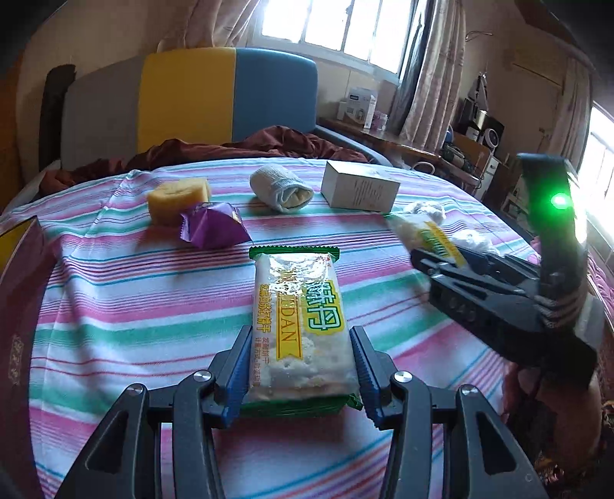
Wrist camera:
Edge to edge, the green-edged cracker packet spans 4.4 cm.
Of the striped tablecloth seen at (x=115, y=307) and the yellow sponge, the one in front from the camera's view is the striped tablecloth.
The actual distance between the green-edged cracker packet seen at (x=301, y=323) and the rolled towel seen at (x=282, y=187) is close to 16.3 cm.
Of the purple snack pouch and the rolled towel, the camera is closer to the purple snack pouch.
